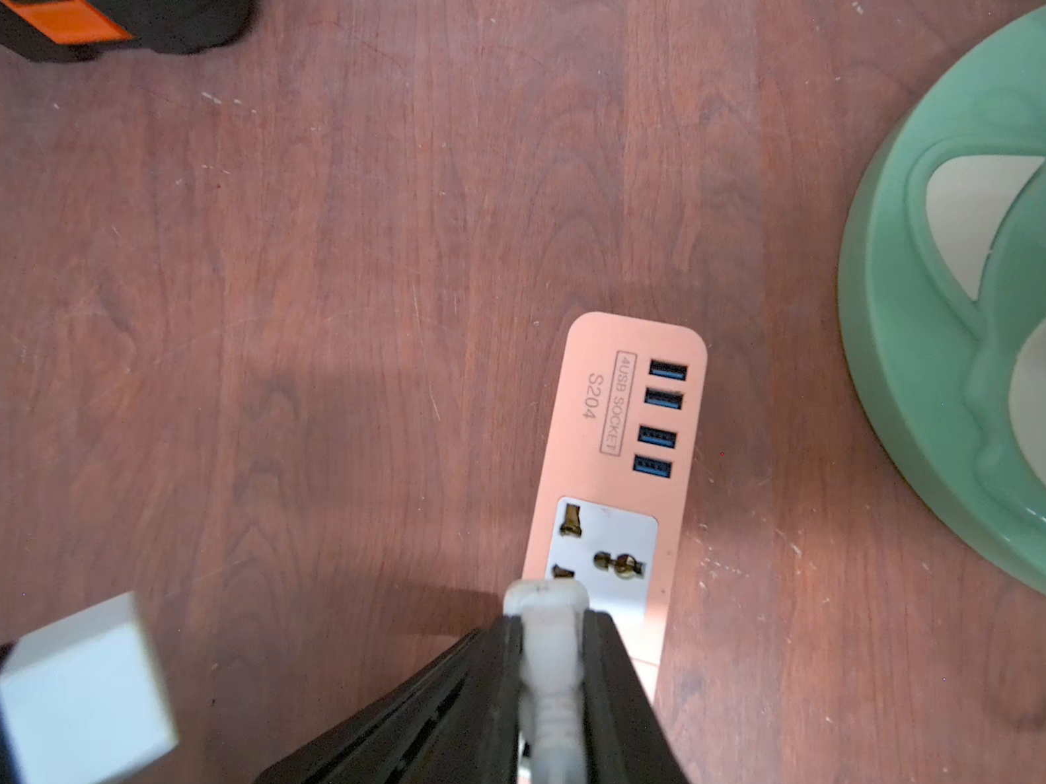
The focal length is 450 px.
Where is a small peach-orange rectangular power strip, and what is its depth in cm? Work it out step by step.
Pixel: (604, 537)
Edge pixels: (538, 490), (682, 513)
Size in the image = sqrt((682 - 538)**2 + (513 - 490)**2) = 146 px
Actual size ~ 5.9 cm
Distance from the camera = focal length * actual size / size in the image = 450 * 5.9 / 146 = 18.2 cm
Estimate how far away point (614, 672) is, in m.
0.075
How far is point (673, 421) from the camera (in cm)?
18.3
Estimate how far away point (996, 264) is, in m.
0.153
